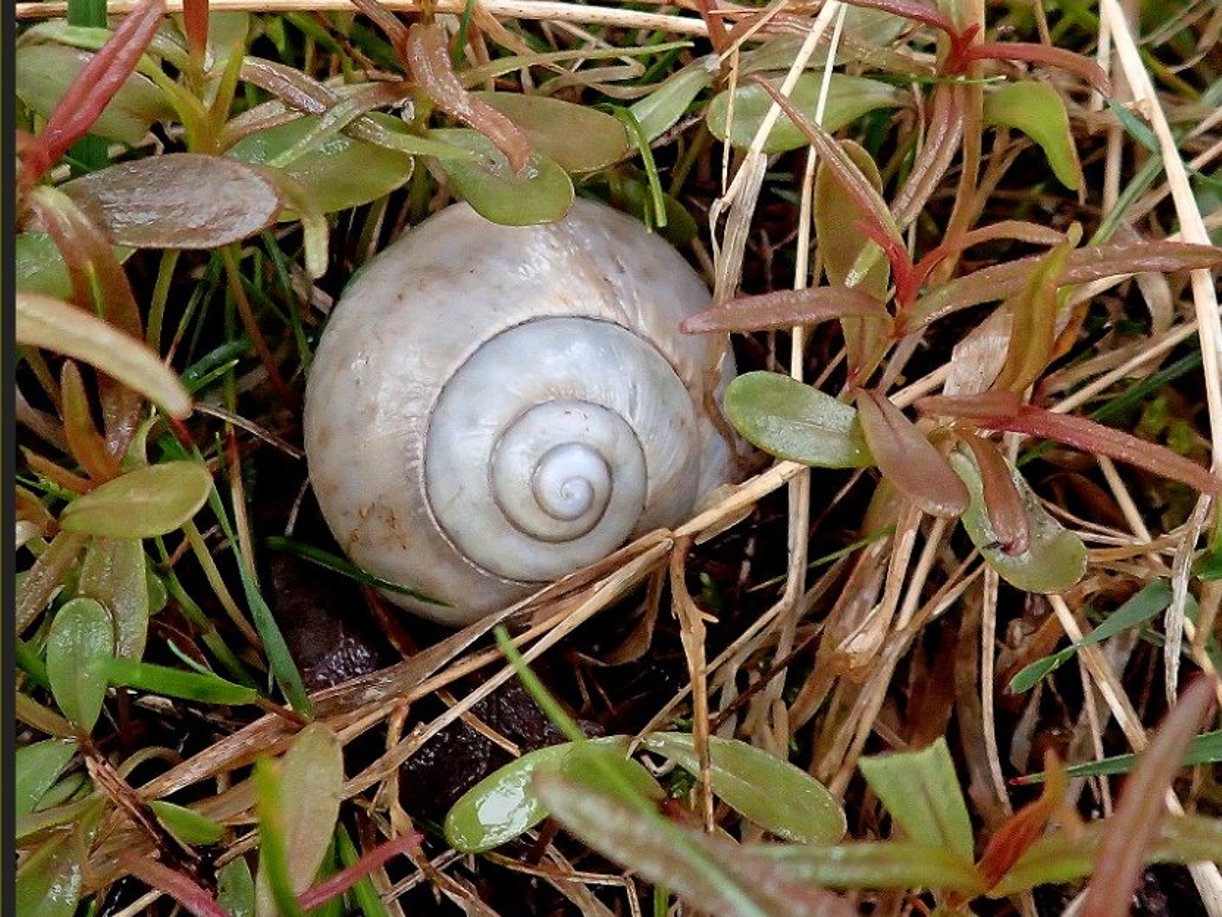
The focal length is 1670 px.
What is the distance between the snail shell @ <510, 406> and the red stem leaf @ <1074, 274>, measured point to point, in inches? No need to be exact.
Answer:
2 in.
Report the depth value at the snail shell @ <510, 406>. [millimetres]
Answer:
138 mm.
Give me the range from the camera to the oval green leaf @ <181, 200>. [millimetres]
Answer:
118 mm.
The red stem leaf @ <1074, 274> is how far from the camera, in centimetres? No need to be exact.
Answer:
12 cm.
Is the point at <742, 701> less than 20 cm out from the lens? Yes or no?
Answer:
Yes.
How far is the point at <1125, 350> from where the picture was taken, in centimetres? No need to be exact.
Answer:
14 cm.
